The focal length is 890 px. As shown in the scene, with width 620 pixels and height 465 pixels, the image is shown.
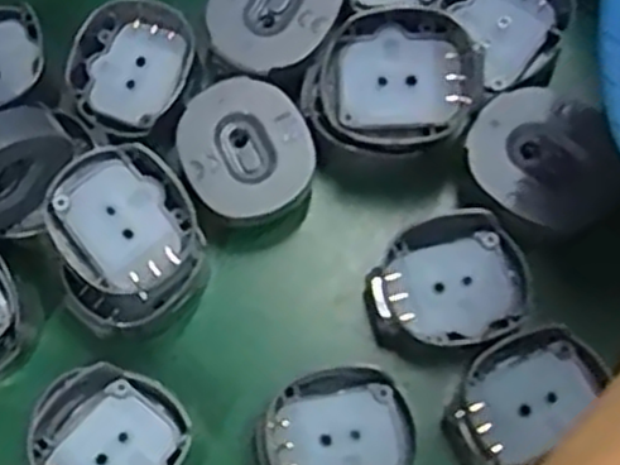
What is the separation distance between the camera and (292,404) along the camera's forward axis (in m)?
0.164

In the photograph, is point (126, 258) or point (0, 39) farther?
point (0, 39)

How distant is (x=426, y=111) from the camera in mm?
170

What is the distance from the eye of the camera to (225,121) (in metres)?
0.173

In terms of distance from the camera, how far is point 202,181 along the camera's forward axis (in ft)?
0.554

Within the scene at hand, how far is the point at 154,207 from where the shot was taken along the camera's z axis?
0.165 metres

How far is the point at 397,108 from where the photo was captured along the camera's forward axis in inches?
6.71

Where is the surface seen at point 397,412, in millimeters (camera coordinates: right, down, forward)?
(16, 33, 165)

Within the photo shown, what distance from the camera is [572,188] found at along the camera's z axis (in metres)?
0.171

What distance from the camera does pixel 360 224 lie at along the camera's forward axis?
0.187m

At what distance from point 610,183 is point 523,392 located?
41 millimetres

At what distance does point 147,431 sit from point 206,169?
50mm

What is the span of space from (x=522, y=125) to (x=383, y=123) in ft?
0.084

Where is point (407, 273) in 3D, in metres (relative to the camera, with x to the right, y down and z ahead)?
(0.018, 0.008, 0.171)

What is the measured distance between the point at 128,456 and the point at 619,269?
3.88 inches

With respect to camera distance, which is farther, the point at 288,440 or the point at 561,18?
the point at 561,18

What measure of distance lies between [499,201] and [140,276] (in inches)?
2.64

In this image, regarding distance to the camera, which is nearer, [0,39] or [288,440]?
[288,440]

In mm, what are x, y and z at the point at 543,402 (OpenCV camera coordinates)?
(41, 31, 165)

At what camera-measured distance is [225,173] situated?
17.0cm
